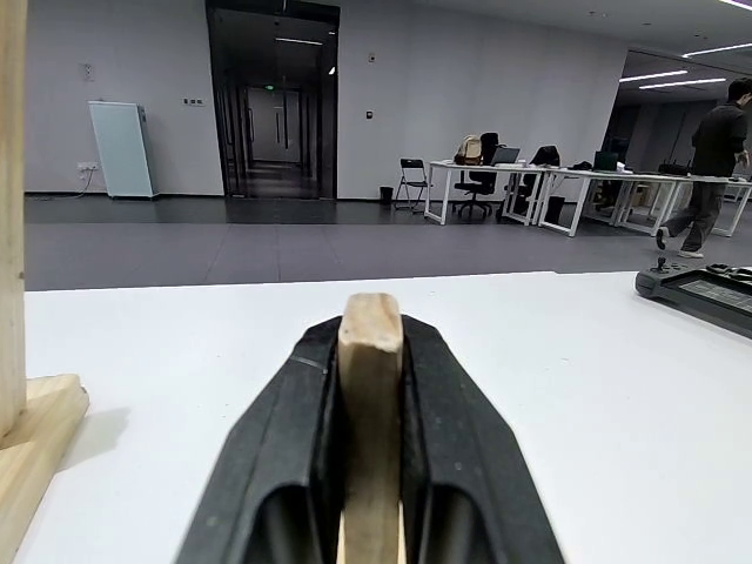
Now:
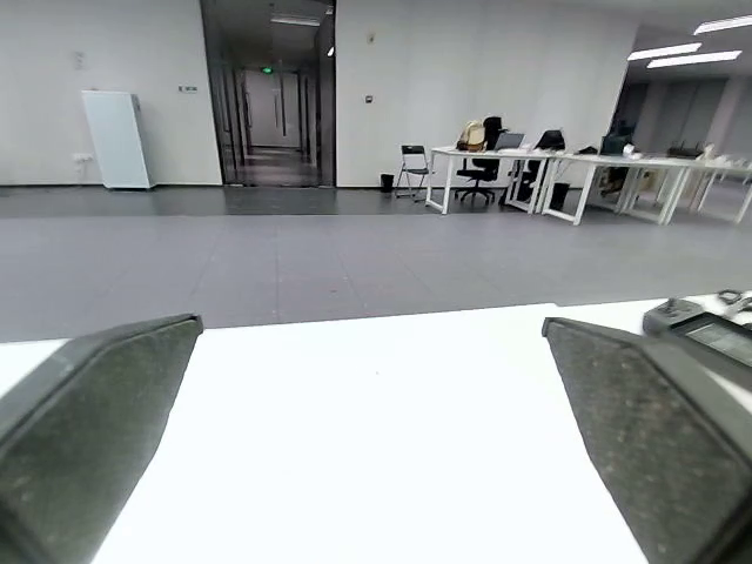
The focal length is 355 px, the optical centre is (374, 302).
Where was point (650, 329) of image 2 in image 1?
[642, 285]
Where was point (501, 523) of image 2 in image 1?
[509, 403]
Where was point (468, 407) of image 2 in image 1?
[475, 331]
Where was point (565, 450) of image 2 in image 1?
[566, 361]
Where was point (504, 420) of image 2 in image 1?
[509, 340]
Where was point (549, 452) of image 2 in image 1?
[551, 362]
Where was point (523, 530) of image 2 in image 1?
[530, 408]
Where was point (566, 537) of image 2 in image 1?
[570, 414]
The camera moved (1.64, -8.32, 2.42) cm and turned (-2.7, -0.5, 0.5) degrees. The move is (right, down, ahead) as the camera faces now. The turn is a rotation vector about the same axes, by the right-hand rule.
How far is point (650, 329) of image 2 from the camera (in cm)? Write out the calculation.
Same point in image 1: (642, 285)
Lens distortion: small
With the camera's turn undone = (642, 285) rotated by (2.7, 0.5, -0.5) degrees = (648, 266)
Shift in y = 266 - 329 = -63 px
Pixels from centre = 266 - 302 = -36 px
Depth = (focal length · move down - pixels from centre · move ahead) / shift = (355 · (-8.32) - (-36) · 2.42) / (-63) = (-2953.6 - (-87.12)) / (-63) = -2866.48 / (-63) = 45.5 cm
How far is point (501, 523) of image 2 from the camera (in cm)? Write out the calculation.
Same point in image 1: (509, 403)
Lens distortion: small
With the camera's turn undone = (509, 403) rotated by (2.7, 0.5, -0.5) degrees = (512, 384)
Shift in y = 384 - 523 = -139 px
Pixels from centre = 384 - 302 = 82 px
Depth = (focal length · move down - pixels from centre · move ahead) / shift = (355 · (-8.32) - 82 · 2.42) / (-139) = (-2953.6 - 198.44) / (-139) = -3152.04 / (-139) = 22.7 cm
